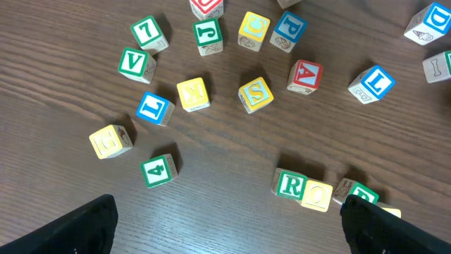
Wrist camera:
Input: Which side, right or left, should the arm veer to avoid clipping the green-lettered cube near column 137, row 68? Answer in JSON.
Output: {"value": "right"}
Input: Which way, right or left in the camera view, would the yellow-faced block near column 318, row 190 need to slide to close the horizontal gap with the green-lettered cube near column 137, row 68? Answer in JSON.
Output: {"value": "left"}
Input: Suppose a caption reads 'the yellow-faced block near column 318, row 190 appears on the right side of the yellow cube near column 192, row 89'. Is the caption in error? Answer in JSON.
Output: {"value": "no"}
